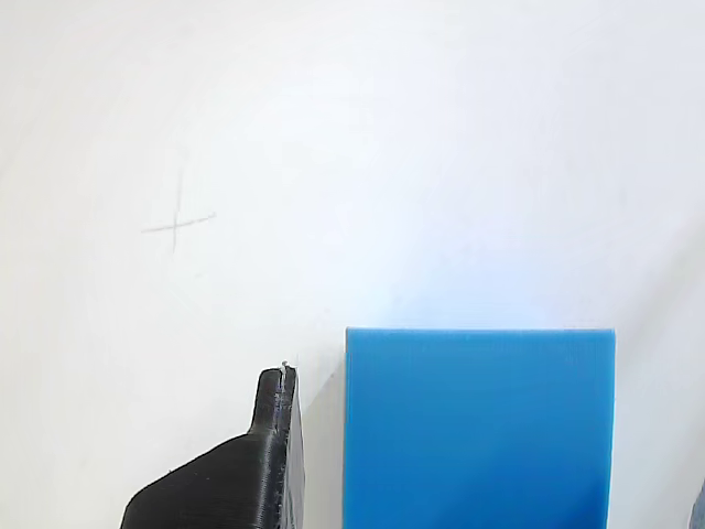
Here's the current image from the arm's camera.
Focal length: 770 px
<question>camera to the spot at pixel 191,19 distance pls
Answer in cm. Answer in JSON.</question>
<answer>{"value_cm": 20.0}</answer>
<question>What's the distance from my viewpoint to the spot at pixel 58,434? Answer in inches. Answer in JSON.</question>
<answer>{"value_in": 7.3}</answer>
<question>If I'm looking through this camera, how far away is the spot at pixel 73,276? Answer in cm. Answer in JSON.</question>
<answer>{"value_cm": 19.1}</answer>
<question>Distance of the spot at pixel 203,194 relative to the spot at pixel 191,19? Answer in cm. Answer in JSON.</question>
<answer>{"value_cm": 5.3}</answer>
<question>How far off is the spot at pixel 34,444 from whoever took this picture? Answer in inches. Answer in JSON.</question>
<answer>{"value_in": 7.3}</answer>
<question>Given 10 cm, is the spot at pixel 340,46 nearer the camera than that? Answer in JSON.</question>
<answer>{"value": false}</answer>
